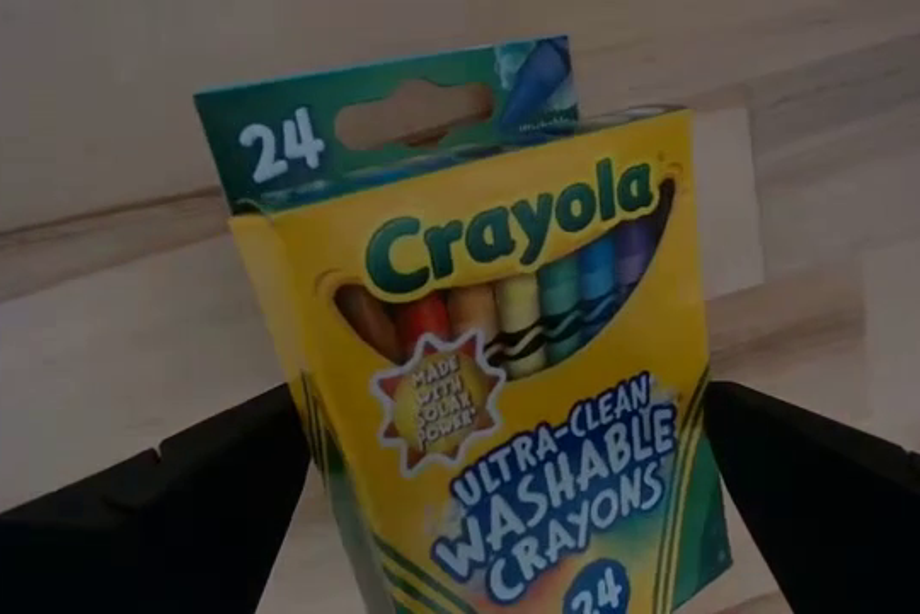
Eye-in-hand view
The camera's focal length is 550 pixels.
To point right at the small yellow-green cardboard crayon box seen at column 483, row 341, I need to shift 0.8 centimetres to the left and 2.5 centimetres up.
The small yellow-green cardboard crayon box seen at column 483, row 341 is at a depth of 7.7 centimetres.
